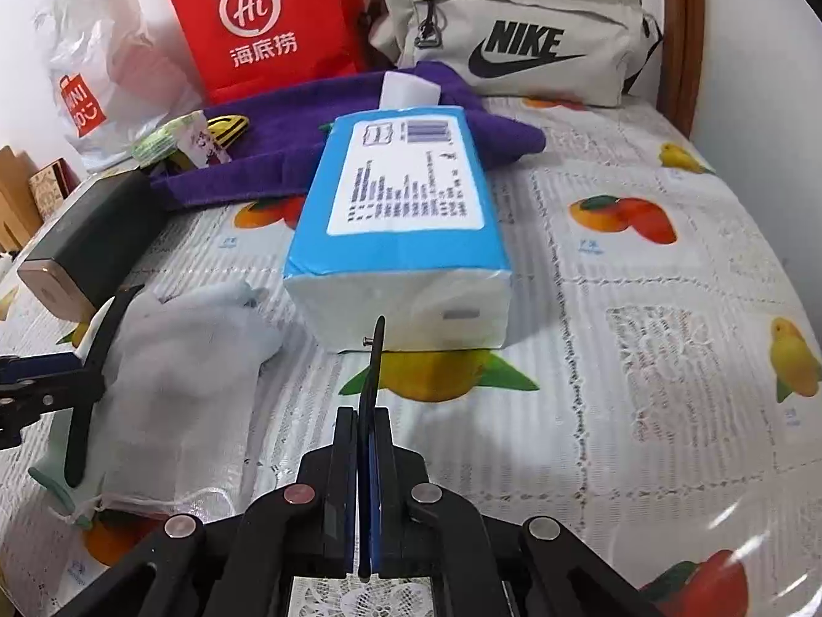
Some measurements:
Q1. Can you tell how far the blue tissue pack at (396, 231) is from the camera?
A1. 0.146 meters

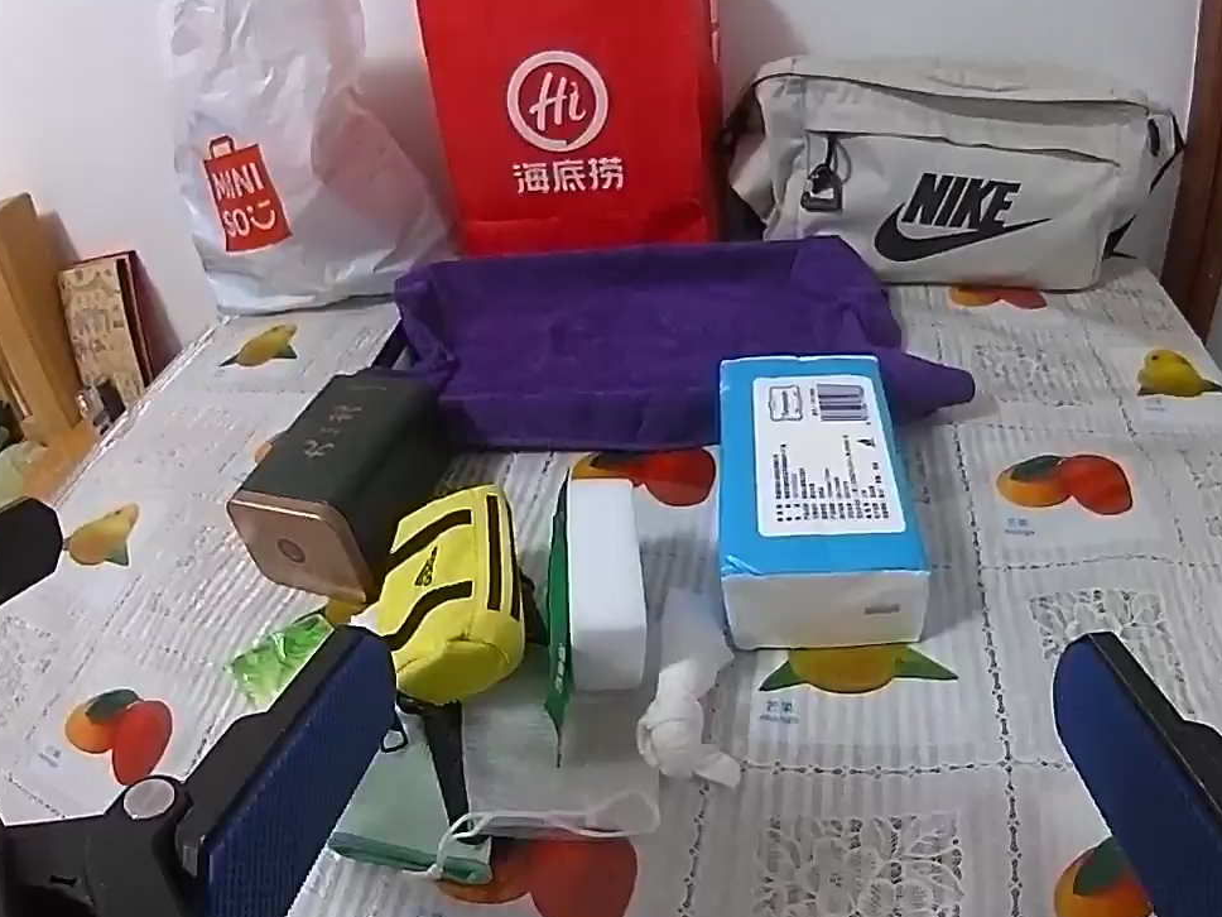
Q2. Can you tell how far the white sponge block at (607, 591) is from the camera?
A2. 0.298 meters

